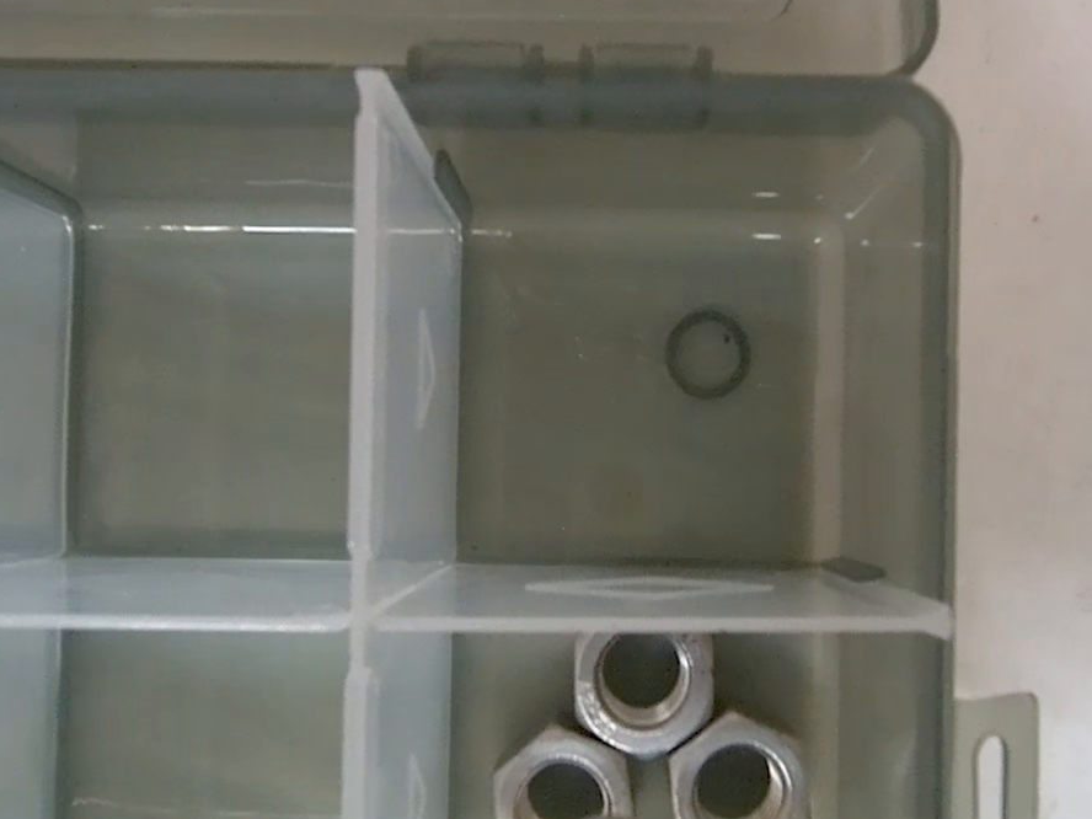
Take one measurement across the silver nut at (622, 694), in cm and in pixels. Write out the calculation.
Physical size ≈ 2.4 cm
Opposite edges: (573, 694), (713, 696)
Size in pixels = sqrt((713 - 573)^2 + (696 - 694)^2) = 140 px
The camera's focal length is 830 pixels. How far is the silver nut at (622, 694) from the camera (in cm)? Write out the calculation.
Distance from the camera = focal length * physical size / size in pixels = 830 * 2.4 / 140 = 14.2 cm
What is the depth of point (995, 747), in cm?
15.5
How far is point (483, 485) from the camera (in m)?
0.15
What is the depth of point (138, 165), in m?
0.14
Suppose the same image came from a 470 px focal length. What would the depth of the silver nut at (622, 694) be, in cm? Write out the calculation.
Distance from the camera = focal length * physical size / size in pixels = 470 * 2.4 / 140 = 8.1 cm
